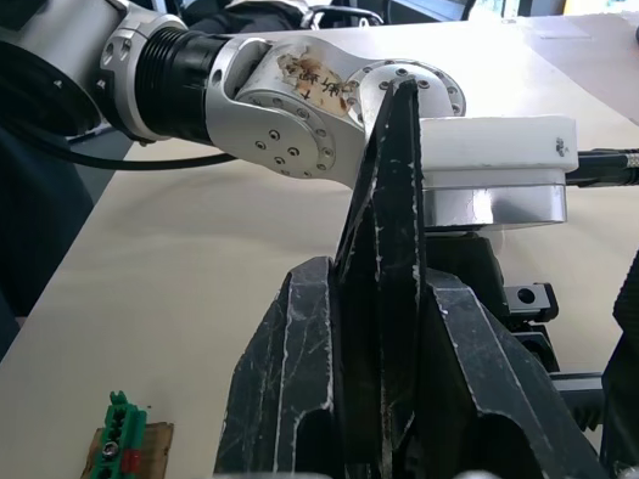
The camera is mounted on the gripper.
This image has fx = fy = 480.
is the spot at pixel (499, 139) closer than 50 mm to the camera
No
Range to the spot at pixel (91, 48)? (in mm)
221 mm
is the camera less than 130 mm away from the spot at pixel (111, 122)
No
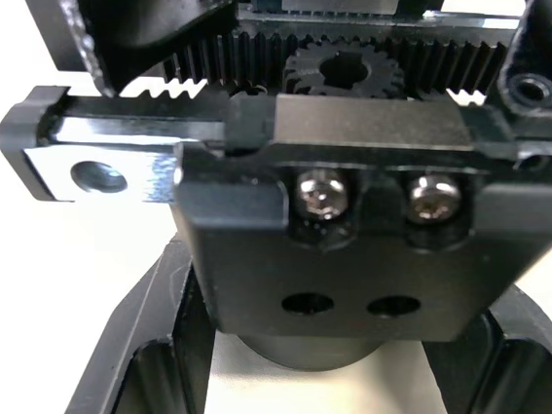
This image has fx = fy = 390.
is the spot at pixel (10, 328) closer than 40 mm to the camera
No
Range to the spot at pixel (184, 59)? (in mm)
65 mm
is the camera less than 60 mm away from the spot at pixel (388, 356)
No
